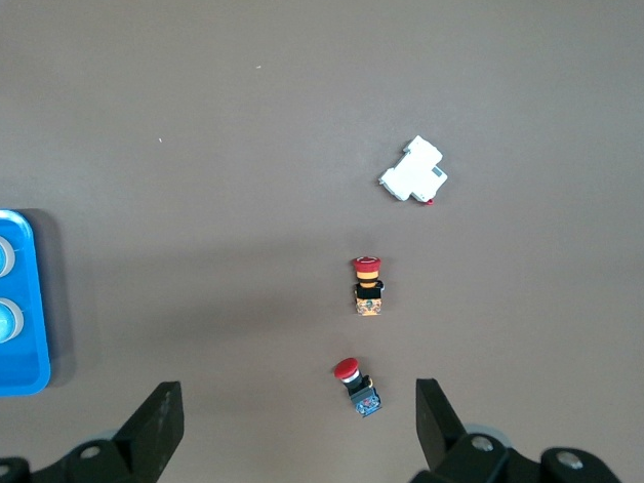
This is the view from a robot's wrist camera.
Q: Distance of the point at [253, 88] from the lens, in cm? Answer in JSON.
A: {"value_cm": 53.5}
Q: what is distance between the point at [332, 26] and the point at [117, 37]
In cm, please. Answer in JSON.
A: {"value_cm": 28.9}
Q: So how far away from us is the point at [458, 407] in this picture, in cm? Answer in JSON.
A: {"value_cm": 58.8}
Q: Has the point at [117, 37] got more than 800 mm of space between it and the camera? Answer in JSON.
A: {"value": false}
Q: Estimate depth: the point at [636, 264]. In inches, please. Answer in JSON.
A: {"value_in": 21.9}
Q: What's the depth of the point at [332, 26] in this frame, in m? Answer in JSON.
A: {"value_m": 0.524}
